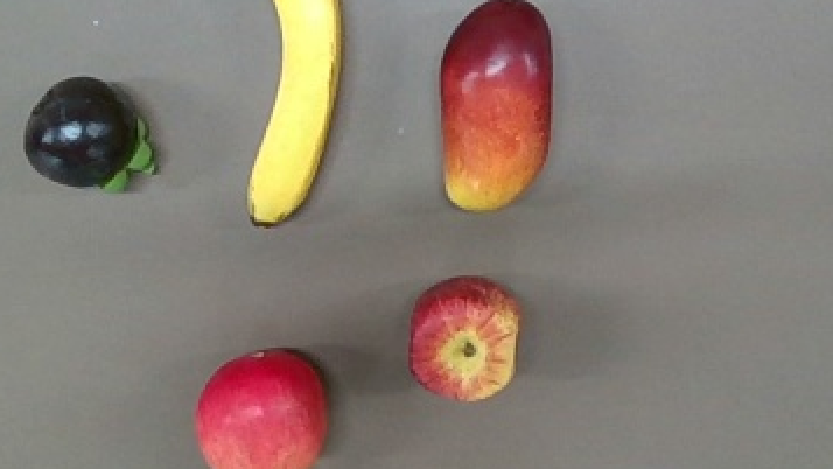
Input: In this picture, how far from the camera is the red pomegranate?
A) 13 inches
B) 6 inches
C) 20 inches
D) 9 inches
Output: C)
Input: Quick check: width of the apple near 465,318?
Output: 2 inches
